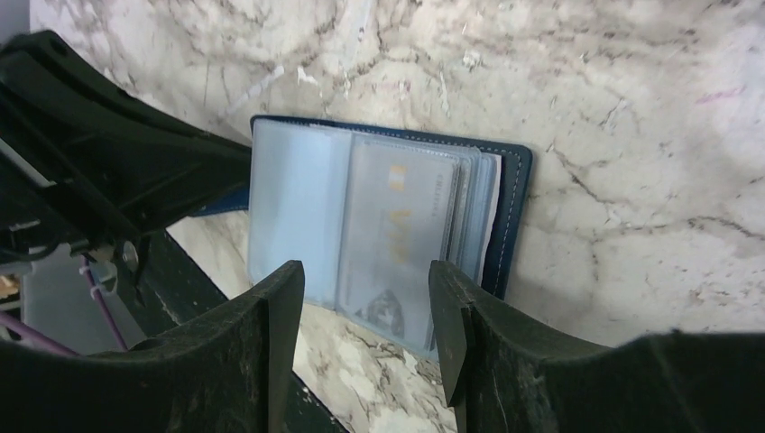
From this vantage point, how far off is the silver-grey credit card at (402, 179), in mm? 172 millimetres
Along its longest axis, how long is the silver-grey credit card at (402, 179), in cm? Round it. 9 centimetres
